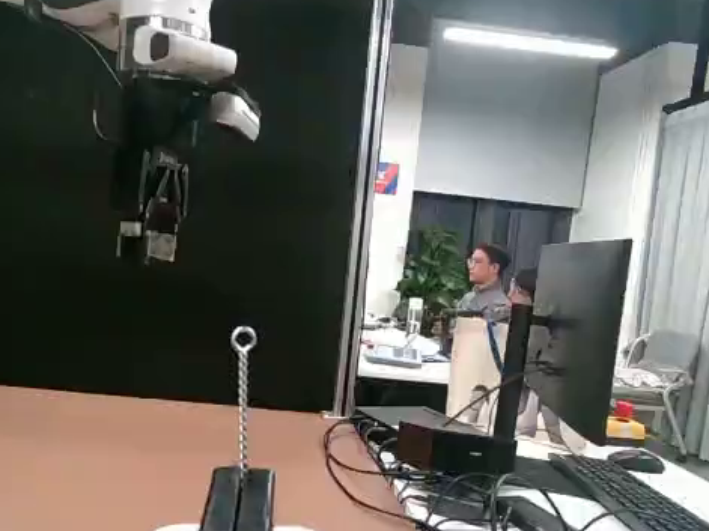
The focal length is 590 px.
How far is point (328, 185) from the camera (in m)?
1.327
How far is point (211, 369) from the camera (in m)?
1.368
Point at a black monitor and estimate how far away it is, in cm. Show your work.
Location: (583, 276)
Endpoints: (563, 419), (587, 242)
Size in pixels = sqrt((587 - 563)**2 + (419 - 242)**2) = 179 px
Physical size ~ 31.6 cm
Depth = focal length * physical size / size in pixels = 590 * 31.6 / 179 = 104.2 cm
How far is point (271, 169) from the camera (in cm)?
132.0
